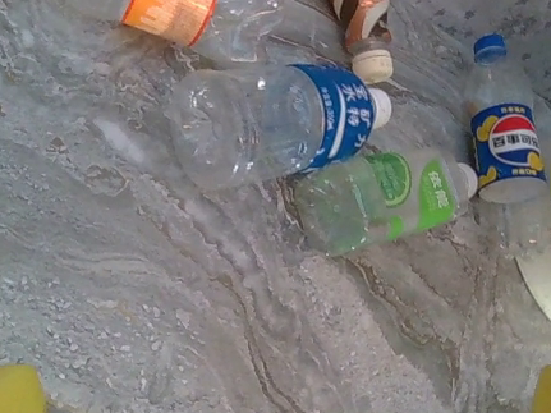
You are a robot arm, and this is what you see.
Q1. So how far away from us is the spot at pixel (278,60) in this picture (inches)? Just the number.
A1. 14.7

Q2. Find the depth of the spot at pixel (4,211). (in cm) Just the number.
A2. 23.3

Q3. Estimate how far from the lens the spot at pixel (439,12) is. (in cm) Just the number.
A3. 54.3

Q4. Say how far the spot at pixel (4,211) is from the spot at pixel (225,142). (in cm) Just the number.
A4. 11.0

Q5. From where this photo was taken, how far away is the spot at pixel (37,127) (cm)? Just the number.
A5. 25.4

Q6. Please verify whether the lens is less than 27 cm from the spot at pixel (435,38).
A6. No

